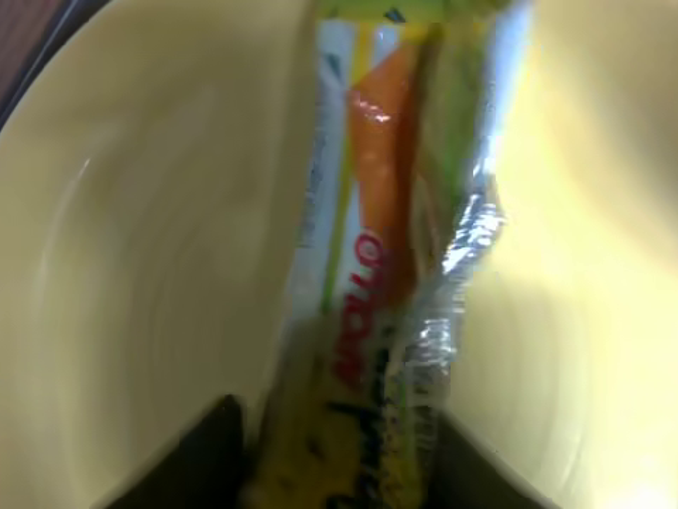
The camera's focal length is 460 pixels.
What's the distance from my viewpoint to the plate at 119,284? Say it as you would aloud.
=> Twelve centimetres.
What's the distance from my viewpoint to the yellow-green snack wrapper at 386,255? Say it as you would aloud.
=> Eight centimetres.
What's the distance from my viewpoint to point 230,423? Say it as you would aloud.
=> Eight centimetres.
What's the distance from my viewpoint to point 267,222? Say it as you would aloud.
=> Twelve centimetres.
What's the distance from my viewpoint to point 40,102? Say it as you would aloud.
=> Eleven centimetres.
What's the distance from my viewpoint to point 181,248? Say it as you would aloud.
=> Twelve centimetres.
Find the distance between point 589,465 and the camera. Say it as you would aloud.
=> Nine centimetres.
please estimate depth for point 113,409
Say it as you would aloud.
=> Twelve centimetres.
